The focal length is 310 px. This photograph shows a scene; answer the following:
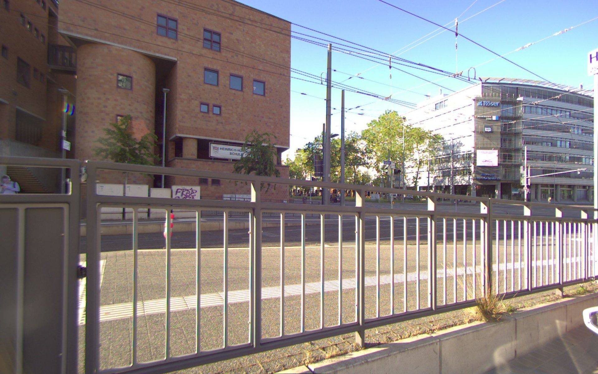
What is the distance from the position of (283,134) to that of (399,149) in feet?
129

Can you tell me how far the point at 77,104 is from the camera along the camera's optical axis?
25231 mm

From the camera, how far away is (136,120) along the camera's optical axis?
2639cm

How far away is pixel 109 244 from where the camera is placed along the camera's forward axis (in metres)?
7.83

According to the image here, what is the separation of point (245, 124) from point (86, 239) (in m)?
24.7

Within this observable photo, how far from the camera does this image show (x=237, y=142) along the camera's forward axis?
31.4 m

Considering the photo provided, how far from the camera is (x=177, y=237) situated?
8852 millimetres

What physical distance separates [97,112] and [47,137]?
46.9 feet

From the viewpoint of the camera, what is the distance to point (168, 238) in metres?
8.65

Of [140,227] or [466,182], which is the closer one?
[140,227]

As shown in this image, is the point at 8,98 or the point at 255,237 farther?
the point at 8,98

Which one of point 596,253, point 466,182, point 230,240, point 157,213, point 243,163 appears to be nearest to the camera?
point 596,253

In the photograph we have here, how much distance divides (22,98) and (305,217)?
97.9 feet

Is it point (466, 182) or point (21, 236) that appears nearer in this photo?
point (21, 236)

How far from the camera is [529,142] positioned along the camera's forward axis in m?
66.5

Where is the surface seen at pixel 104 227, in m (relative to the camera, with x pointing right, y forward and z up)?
(-6.11, 9.53, -1.16)

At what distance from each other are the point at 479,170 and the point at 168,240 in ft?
236

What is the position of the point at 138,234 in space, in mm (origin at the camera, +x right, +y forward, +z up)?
(-5068, 9537, -1349)

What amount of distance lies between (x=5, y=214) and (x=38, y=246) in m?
4.90

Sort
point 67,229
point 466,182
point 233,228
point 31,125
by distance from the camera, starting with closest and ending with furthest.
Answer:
point 67,229 → point 233,228 → point 31,125 → point 466,182

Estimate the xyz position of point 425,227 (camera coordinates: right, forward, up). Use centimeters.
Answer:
(499, 1232, -149)

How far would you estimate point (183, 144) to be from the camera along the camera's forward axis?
2874cm

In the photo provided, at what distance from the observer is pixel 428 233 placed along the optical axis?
10.6 m
